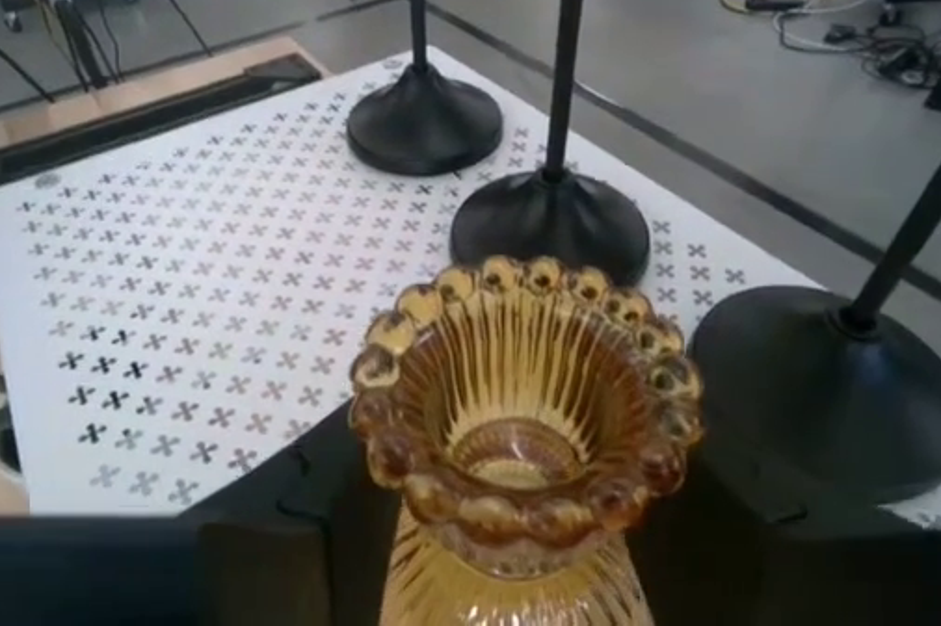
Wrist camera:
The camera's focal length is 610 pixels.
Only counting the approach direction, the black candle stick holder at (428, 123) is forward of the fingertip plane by 6.3in.
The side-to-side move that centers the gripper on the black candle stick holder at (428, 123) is 0.7in left.
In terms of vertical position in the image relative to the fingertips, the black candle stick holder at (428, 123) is further up.
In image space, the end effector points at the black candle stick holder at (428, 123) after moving up.
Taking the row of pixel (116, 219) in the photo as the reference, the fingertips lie below it.
